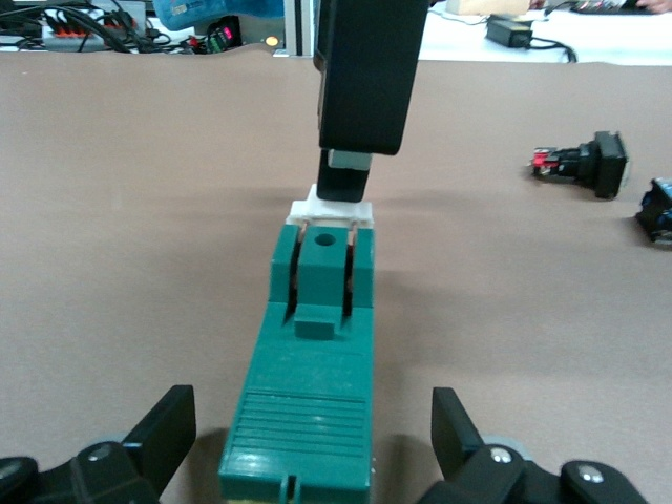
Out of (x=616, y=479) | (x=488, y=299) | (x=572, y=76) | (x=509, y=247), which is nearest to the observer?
(x=616, y=479)

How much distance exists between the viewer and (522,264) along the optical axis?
0.235 meters

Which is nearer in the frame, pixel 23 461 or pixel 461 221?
pixel 23 461

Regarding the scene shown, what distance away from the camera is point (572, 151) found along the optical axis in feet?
1.023

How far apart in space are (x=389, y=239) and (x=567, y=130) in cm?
27.4

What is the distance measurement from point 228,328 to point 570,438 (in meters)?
0.150

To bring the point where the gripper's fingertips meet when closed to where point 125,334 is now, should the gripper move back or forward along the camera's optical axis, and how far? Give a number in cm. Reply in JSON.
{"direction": "forward", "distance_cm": 2.5}

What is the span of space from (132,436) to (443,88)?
51.1 centimetres

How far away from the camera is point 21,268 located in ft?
0.738

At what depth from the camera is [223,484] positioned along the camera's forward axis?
11.3 cm

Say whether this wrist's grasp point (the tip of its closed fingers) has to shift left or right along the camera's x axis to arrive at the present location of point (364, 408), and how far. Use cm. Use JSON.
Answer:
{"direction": "right", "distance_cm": 1.8}

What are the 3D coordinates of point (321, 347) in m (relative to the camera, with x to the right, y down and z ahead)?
(-0.006, 0.032, 0.146)

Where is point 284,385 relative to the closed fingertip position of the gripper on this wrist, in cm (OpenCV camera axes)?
(-0.8, -2.0, -3.2)

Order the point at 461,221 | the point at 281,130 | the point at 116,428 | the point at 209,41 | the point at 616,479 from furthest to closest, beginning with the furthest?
the point at 209,41, the point at 281,130, the point at 461,221, the point at 116,428, the point at 616,479

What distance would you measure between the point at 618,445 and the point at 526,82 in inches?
20.16

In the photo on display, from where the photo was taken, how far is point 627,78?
22.16 inches

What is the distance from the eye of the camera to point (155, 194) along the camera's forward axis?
0.290m

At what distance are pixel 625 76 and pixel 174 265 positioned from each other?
659 millimetres

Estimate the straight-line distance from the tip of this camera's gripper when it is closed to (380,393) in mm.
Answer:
28

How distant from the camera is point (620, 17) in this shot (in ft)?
3.521

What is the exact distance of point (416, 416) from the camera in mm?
159

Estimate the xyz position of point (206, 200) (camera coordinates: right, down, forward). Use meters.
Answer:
(-0.094, -0.040, 0.286)

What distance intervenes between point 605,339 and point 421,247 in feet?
0.343

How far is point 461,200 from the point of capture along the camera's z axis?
11.53 inches

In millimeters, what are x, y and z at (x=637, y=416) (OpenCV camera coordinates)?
(118, 63, 160)

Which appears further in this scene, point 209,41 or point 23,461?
point 209,41

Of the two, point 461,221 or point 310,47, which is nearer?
point 461,221
